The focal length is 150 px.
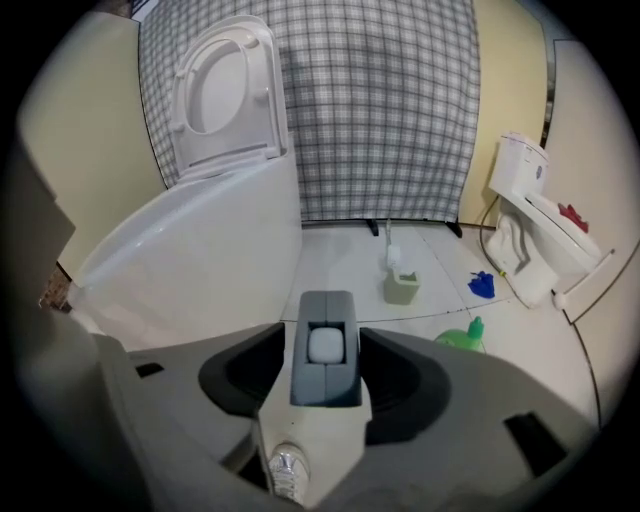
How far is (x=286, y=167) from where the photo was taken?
0.40m

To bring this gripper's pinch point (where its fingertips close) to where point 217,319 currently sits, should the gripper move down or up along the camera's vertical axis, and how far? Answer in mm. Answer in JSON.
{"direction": "down", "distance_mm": 44}

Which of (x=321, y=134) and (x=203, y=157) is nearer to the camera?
(x=203, y=157)

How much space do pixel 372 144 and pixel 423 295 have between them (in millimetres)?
662

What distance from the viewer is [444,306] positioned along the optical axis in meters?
0.46

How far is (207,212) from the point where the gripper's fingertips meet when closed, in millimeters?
182

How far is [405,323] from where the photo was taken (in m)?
0.43

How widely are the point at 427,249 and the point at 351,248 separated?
40.4 cm

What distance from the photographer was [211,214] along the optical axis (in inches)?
6.60

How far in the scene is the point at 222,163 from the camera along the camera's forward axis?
0.35m

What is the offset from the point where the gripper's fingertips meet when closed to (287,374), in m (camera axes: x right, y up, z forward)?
(-0.087, -0.280, 0.242)

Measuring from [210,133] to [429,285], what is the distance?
0.92 meters

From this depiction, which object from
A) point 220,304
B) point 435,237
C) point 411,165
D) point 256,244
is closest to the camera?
point 220,304

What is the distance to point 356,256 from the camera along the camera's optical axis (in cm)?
67.9

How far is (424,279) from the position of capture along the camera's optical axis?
552 millimetres

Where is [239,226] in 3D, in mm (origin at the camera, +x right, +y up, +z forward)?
(-136, 47, 231)

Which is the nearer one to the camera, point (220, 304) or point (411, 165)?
point (220, 304)

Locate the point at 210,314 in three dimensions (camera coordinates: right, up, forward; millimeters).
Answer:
(-154, -84, 174)

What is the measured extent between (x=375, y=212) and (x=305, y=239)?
0.41m

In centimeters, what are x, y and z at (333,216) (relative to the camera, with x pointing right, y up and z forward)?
(6.8, 21.1, 81.3)

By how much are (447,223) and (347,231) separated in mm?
712

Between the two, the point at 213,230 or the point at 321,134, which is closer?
the point at 213,230

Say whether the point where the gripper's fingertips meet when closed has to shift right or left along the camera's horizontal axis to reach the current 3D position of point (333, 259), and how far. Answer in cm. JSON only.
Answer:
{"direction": "right", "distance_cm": 6.2}

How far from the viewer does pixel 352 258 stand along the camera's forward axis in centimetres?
66.8

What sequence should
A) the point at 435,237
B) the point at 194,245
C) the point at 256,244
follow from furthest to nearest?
the point at 435,237 > the point at 256,244 > the point at 194,245

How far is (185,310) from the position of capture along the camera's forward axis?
0.441 feet

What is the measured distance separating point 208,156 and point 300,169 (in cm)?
39.6
